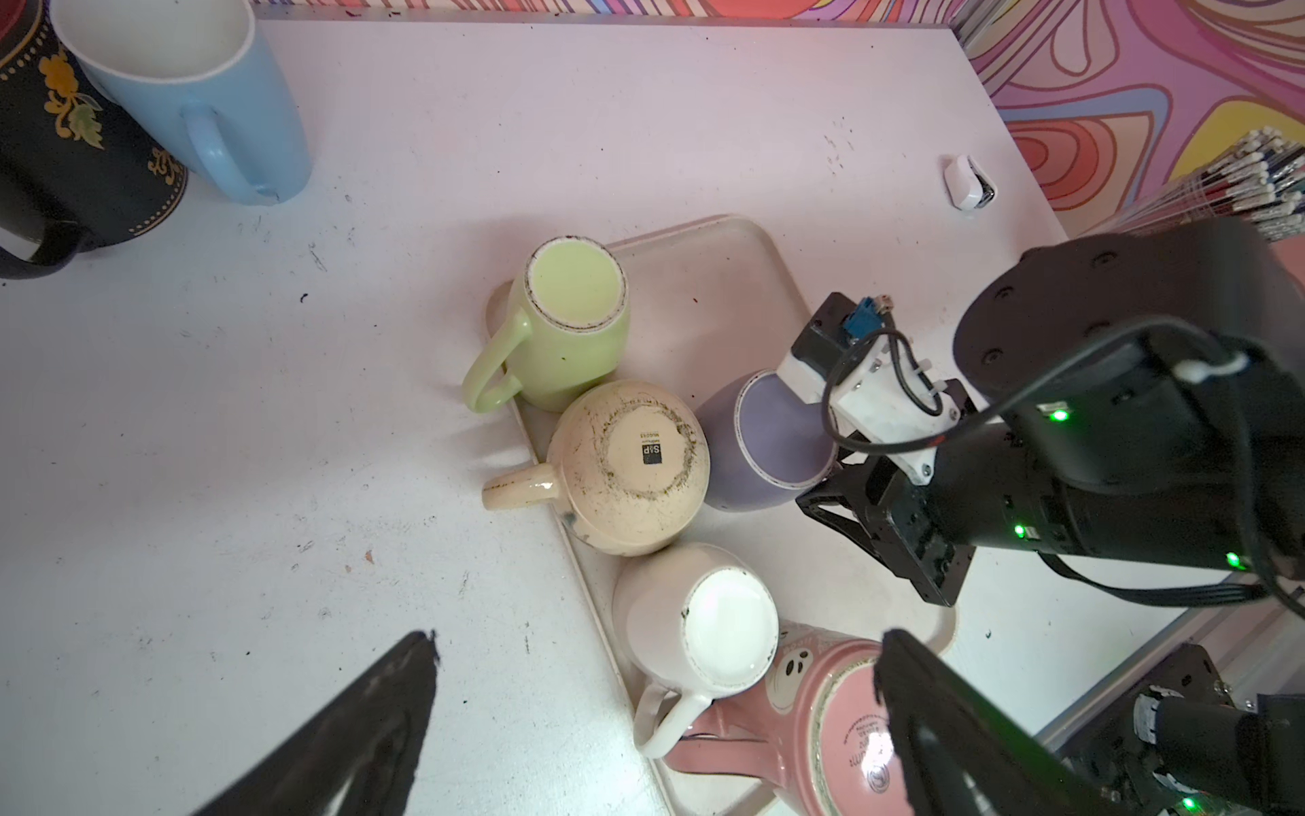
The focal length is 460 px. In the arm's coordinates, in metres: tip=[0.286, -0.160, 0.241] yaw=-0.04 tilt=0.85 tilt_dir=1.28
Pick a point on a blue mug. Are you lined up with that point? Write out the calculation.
Blue mug: pixel (228, 89)
Going straight down, the gripper lands at: (558, 606)
Gap right in the picture ≈ -0.199 m
Gap up in the picture ≈ 0.248 m
Picture right, in the arm's axes = (cos(yaw), sin(yaw)) = (cos(-0.04), sin(-0.04)) = (0.999, -0.040)
Picture up, in the arm's axes = (-sin(yaw), cos(yaw)) = (0.040, 0.999)
Move = gap right · picture right + gap up · picture up = -0.199 · (0.999, -0.040) + 0.248 · (0.040, 0.999) = (-0.189, 0.256) m
New position = tip + move = (0.286, -0.160) + (-0.189, 0.256) = (0.097, 0.096) m
Length of the move = √((-0.189)² + 0.256²) = 0.318 m
Lined up (within 0.02 m)? 0.318 ≥ 0.02, so no
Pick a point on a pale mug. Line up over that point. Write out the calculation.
Pale mug: pixel (559, 338)
Going straight down, the gripper lands at: (558, 606)
Gap right in the picture ≈ -0.016 m
Gap up in the picture ≈ 0.130 m
Picture right, in the arm's axes = (cos(yaw), sin(yaw)) = (cos(-0.04), sin(-0.04)) = (0.999, -0.040)
Picture up, in the arm's axes = (-sin(yaw), cos(yaw)) = (0.040, 0.999)
Move = gap right · picture right + gap up · picture up = -0.016 · (0.999, -0.040) + 0.130 · (0.040, 0.999) = (-0.011, 0.131) m
New position = tip + move = (0.286, -0.160) + (-0.011, 0.131) = (0.275, -0.029) m
Length of the move = √((-0.011)² + 0.131²) = 0.131 m
Lined up before the move (within 0.02 m)? 0.131 ≥ 0.02, so no
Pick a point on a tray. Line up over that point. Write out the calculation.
Tray: pixel (718, 310)
Going straight down, the gripper lands at: (558, 606)
Gap right in the picture ≈ 0.121 m
Gap up in the picture ≈ 0.221 m
Picture right, in the arm's axes = (cos(yaw), sin(yaw)) = (cos(-0.04), sin(-0.04)) = (0.999, -0.040)
Picture up, in the arm's axes = (-sin(yaw), cos(yaw)) = (0.040, 0.999)
Move = gap right · picture right + gap up · picture up = 0.121 · (0.999, -0.040) + 0.221 · (0.040, 0.999) = (0.130, 0.216) m
New position = tip + move = (0.286, -0.160) + (0.130, 0.216) = (0.416, 0.056) m
Length of the move = √(0.130² + 0.216²) = 0.252 m
Lined up before the move (within 0.02 m)? 0.252 ≥ 0.02, so no
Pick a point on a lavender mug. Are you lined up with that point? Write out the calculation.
Lavender mug: pixel (772, 432)
Going straight down, the gripper lands at: (558, 606)
Gap right in the picture ≈ 0.112 m
Gap up in the picture ≈ 0.094 m
Picture right, in the arm's axes = (cos(yaw), sin(yaw)) = (cos(-0.04), sin(-0.04)) = (0.999, -0.040)
Picture up, in the arm's axes = (-sin(yaw), cos(yaw)) = (0.040, 0.999)
Move = gap right · picture right + gap up · picture up = 0.112 · (0.999, -0.040) + 0.094 · (0.040, 0.999) = (0.116, 0.089) m
New position = tip + move = (0.286, -0.160) + (0.116, 0.089) = (0.402, -0.071) m
Length of the move = √(0.116² + 0.089²) = 0.146 m
Lined up (within 0.02 m)? 0.146 ≥ 0.02, so no
